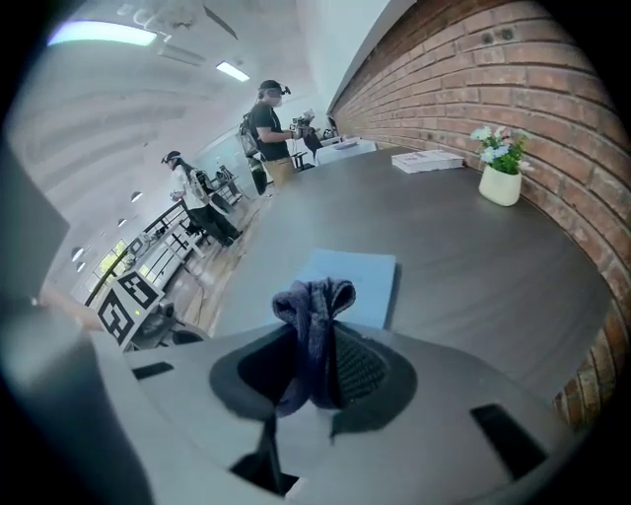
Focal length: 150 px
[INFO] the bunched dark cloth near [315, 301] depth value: 0.102 m.
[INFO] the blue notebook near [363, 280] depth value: 0.205 m.
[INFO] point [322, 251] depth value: 0.285 m.
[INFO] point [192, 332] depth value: 0.179 m.
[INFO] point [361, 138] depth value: 1.571 m.
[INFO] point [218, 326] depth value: 0.237 m.
